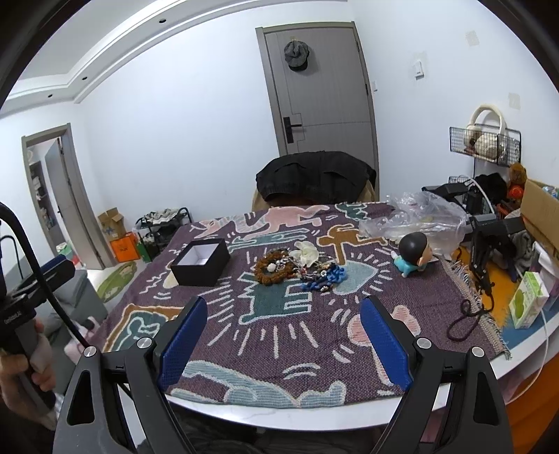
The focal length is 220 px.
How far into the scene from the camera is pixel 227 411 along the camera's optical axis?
21.0cm

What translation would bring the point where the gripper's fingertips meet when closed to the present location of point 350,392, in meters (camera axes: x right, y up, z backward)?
(0.083, -0.152, -0.079)

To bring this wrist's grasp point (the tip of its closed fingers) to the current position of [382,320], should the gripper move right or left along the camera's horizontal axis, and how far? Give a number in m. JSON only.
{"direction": "right", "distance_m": 0.045}

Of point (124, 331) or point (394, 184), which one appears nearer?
point (124, 331)

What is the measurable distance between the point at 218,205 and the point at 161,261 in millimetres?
1534

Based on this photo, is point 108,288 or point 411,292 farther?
point 108,288

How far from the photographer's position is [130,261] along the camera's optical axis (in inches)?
88.61

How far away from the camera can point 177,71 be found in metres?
1.354

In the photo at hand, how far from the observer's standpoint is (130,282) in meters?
1.844

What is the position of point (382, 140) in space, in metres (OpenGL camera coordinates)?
(0.835, 0.834, -1.526)

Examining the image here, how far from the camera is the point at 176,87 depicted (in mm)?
1441

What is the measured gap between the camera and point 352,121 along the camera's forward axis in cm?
159.2

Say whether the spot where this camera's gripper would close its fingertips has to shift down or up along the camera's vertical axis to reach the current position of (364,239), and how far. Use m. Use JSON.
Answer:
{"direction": "up", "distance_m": 0.038}

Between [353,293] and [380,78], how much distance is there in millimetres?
1659

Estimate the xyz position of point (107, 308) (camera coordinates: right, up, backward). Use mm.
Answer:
(-1694, -661, -1486)

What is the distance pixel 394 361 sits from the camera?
0.070 meters

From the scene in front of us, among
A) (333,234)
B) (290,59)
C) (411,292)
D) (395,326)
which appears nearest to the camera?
(395,326)

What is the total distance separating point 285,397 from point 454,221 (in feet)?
1.370

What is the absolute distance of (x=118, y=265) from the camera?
223.7cm

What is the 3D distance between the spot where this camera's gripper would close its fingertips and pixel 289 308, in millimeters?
246

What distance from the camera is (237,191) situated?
196.5 cm

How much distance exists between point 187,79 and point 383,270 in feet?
6.975

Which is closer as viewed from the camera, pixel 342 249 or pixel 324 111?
pixel 342 249

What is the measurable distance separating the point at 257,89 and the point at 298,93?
350 millimetres

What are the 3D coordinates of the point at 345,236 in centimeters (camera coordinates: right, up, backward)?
(15.9, 0.9, -53.6)

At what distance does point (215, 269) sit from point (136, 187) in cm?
219.0

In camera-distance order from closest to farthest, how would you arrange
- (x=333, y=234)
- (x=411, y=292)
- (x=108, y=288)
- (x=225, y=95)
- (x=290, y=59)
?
(x=411, y=292), (x=333, y=234), (x=290, y=59), (x=225, y=95), (x=108, y=288)
